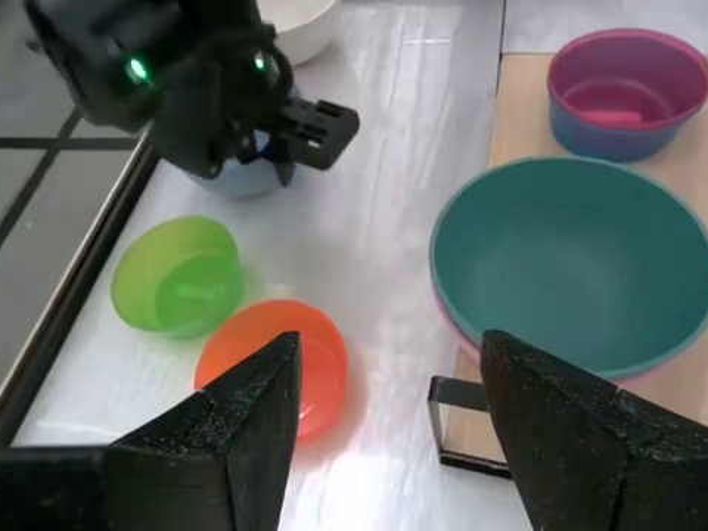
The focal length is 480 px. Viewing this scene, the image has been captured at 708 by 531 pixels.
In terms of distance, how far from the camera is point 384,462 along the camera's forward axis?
344mm

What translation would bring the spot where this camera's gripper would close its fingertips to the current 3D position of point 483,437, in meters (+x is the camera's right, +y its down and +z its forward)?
(0.070, 0.086, 0.184)

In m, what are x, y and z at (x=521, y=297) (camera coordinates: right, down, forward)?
(0.103, 0.020, 0.295)

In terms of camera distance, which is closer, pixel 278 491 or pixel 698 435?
pixel 698 435

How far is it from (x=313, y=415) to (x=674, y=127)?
0.340 m

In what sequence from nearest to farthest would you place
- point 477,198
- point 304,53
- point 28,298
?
point 477,198 → point 304,53 → point 28,298

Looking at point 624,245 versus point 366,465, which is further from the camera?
point 366,465

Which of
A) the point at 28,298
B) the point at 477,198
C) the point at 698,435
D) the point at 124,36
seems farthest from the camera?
the point at 28,298

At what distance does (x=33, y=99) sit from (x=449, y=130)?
2.013 m

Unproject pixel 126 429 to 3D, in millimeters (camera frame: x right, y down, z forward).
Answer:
(-188, 136, 388)

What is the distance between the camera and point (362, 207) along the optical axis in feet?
1.522

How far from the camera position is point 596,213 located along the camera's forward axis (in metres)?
0.297

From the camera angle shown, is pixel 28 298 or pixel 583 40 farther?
pixel 28 298

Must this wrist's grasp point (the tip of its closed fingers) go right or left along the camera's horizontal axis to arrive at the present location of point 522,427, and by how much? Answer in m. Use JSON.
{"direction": "right", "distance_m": 0.021}

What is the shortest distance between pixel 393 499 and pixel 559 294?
18.0 cm

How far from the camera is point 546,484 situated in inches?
3.07

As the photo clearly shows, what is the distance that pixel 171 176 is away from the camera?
527 mm

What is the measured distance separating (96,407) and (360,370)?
0.229 metres

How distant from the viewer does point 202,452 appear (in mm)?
56

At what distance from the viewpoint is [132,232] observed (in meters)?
0.491

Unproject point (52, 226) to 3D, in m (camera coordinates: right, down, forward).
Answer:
(-0.950, -0.123, 1.481)

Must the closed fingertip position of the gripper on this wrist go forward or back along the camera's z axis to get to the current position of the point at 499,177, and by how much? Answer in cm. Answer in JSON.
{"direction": "forward", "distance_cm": 17.9}

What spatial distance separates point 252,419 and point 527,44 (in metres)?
0.588

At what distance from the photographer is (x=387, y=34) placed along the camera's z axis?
59.2cm

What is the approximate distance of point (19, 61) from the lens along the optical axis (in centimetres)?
203.5

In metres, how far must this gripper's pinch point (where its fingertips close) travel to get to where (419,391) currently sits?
0.270

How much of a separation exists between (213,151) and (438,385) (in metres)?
0.216
